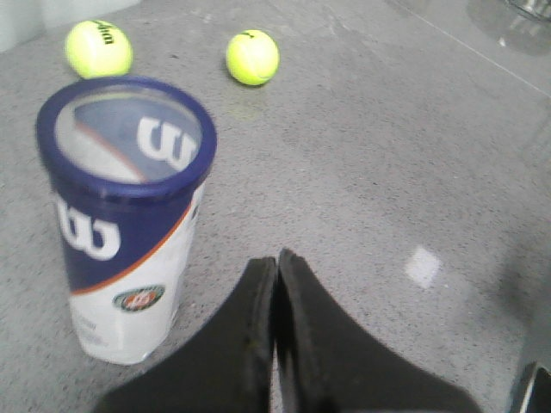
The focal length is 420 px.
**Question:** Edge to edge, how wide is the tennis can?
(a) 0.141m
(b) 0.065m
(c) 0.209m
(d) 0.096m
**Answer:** b

